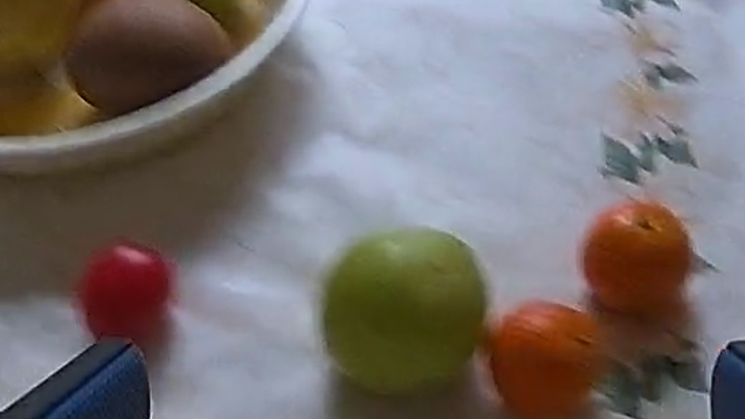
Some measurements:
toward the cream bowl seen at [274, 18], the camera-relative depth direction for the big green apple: farther
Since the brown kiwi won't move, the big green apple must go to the left in the image to meet it.
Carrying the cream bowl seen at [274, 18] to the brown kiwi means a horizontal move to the left in the frame.
